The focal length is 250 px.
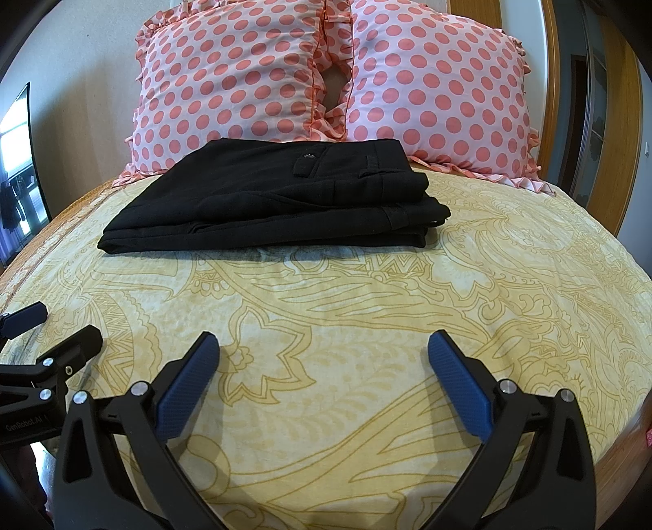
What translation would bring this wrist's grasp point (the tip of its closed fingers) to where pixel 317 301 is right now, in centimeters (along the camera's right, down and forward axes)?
(-0.5, -1.7, 0.8)

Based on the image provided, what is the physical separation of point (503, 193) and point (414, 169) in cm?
14.9

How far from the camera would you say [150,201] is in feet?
0.666

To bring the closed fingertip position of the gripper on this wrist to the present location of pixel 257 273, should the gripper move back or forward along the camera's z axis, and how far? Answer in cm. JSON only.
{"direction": "forward", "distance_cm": 2.9}

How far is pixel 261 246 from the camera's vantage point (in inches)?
7.17

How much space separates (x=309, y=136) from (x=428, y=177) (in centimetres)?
21.2

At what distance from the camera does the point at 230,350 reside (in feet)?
0.363

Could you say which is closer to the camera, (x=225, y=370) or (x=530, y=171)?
(x=225, y=370)

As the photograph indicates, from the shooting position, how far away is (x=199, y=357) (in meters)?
0.087

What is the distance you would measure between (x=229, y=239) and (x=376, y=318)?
112 mm

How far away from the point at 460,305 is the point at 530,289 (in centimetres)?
7.2

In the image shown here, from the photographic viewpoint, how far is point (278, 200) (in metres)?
0.164

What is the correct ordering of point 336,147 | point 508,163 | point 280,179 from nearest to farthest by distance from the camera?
point 280,179 → point 336,147 → point 508,163

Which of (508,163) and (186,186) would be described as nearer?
(186,186)

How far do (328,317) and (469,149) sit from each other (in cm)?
39.9

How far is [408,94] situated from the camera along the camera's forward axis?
0.325m

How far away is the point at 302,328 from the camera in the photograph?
122 millimetres

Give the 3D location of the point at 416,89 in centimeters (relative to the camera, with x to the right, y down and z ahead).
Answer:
(15.1, -29.1, 31.7)

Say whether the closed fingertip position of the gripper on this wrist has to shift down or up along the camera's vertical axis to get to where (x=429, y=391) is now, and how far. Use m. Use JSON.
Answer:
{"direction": "down", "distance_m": 0.019}

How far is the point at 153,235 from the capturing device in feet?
0.555

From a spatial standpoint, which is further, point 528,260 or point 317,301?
point 528,260

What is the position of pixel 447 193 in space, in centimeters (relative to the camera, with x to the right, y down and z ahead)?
(15.5, -9.2, 27.9)

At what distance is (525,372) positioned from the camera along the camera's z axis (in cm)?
8.8

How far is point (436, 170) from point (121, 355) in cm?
44.6

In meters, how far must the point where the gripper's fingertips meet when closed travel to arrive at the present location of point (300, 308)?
0.020

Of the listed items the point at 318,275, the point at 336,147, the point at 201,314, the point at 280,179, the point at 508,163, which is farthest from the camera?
the point at 508,163

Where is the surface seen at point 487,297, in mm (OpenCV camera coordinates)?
(103, 19, 133)
